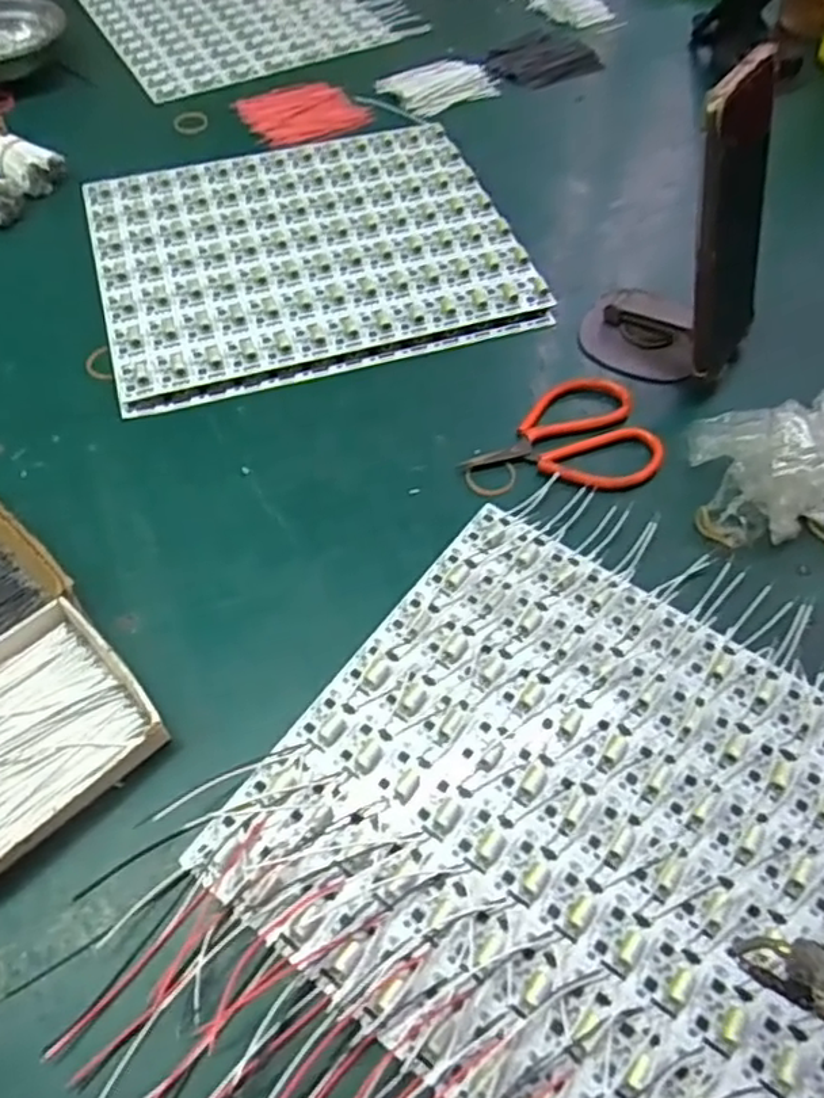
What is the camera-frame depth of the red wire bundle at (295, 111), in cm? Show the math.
Edge pixels: (249, 131), (367, 108)
True size parallel to the image plane ≈ 10.6 cm
Size in the image = √((367 − 249)² + (131 − 108)²) = 120 px
Focal length ≈ 790 px
Distance from the camera = focal length × true size / size in the image = 790 × 10.6 / 120 = 69.8 cm
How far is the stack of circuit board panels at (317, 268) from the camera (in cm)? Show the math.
Edge pixels: (100, 304), (511, 229)
True size parallel to the image plane ≈ 30.5 cm
Size in the image = √((511 − 100)² + (304 − 229)²) = 418 px
Distance from the camera = focal length × true size / size in the image = 790 × 30.5 / 418 = 57.6 cm
